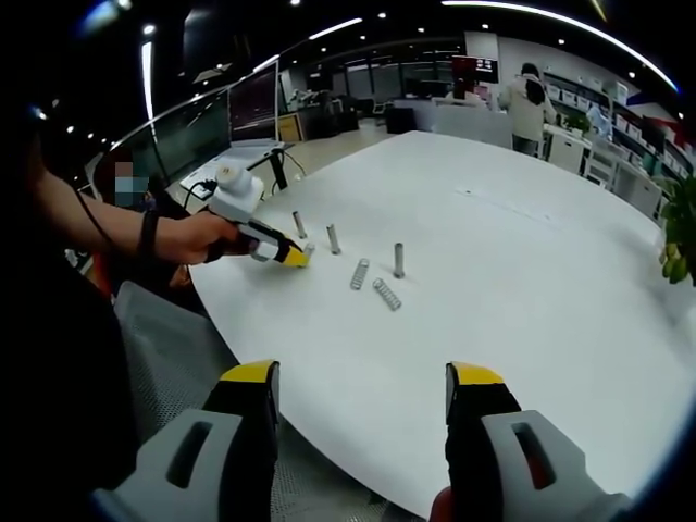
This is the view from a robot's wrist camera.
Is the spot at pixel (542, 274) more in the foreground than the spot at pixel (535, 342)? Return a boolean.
False
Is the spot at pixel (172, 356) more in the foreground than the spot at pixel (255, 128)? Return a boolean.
True
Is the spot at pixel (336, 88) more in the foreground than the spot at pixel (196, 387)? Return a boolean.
False
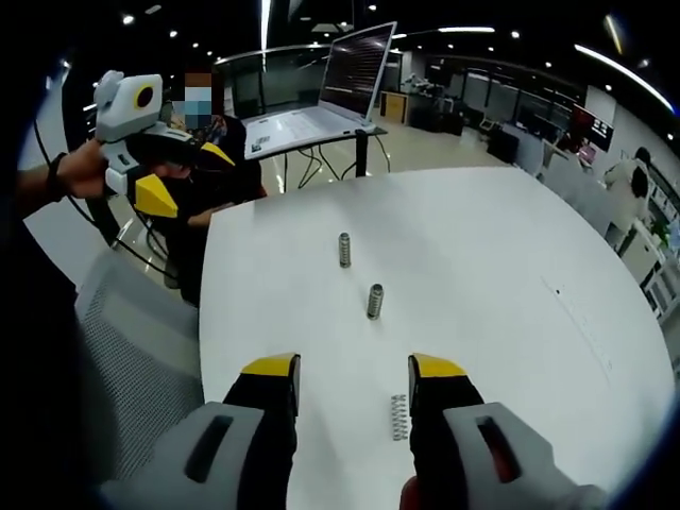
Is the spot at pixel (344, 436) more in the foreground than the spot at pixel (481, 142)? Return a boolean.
True
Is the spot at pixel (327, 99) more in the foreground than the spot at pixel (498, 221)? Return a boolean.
False
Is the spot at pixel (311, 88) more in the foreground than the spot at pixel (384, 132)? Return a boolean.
False
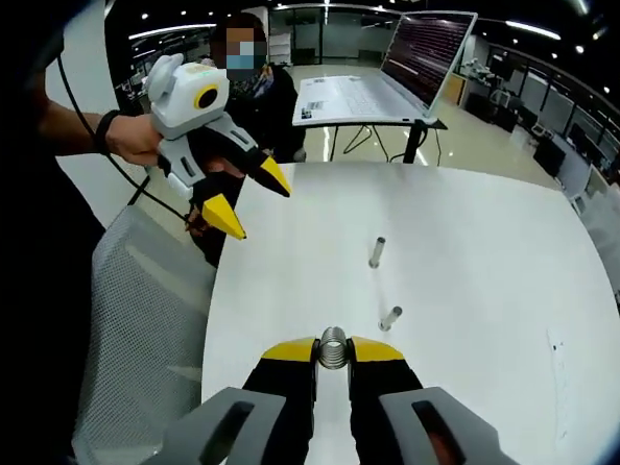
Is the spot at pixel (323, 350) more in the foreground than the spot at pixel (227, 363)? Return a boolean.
True
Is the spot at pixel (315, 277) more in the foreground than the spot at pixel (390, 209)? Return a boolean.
True
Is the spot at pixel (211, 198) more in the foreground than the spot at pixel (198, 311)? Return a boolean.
True
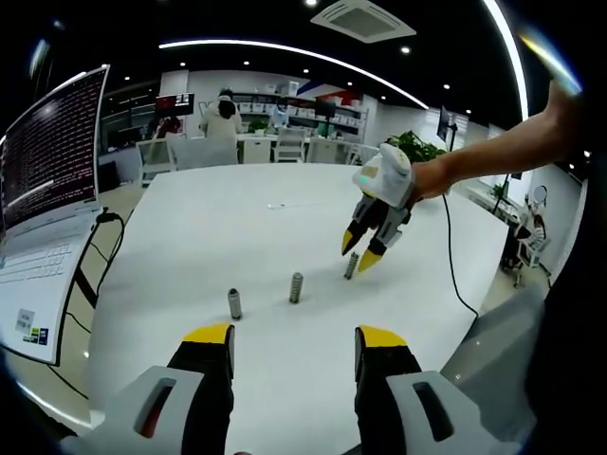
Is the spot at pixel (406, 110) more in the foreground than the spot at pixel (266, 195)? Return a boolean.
False
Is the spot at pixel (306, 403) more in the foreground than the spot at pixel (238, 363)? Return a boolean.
True
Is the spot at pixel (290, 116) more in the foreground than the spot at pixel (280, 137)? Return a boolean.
False
